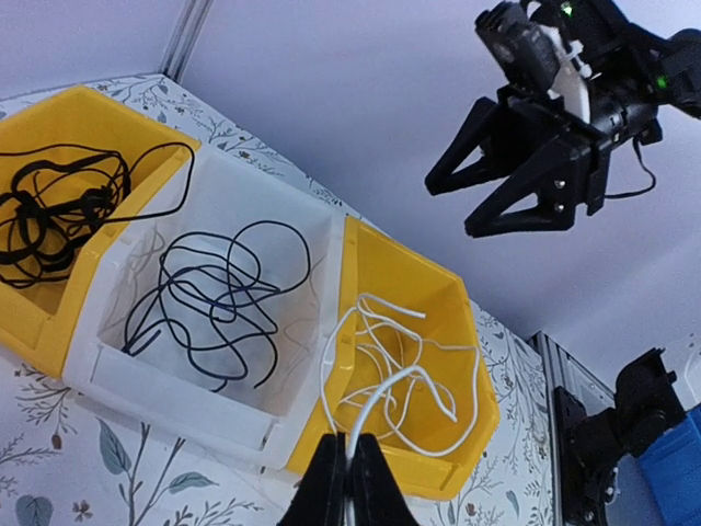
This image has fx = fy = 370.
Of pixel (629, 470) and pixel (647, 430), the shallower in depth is pixel (647, 430).
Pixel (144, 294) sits 22 centimetres from the camera.
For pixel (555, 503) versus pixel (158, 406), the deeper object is pixel (555, 503).
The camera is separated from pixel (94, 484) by 13 centimetres.
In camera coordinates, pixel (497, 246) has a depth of 50 centimetres.
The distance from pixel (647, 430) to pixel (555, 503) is 12 centimetres.
